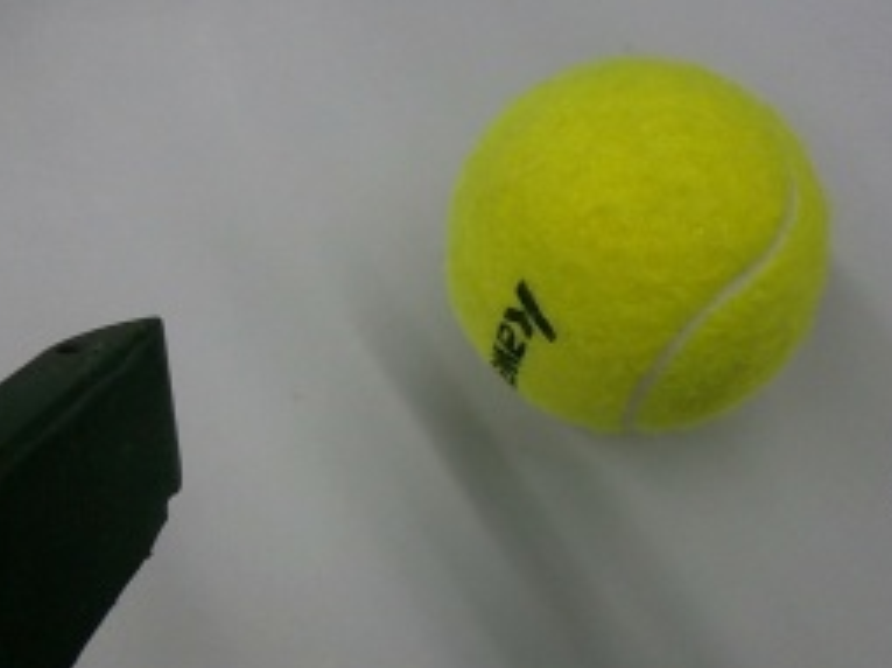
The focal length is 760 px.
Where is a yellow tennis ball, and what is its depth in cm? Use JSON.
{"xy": [638, 246], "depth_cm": 10.4}
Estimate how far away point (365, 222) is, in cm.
17.5
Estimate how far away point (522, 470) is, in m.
0.16
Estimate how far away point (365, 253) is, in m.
0.17
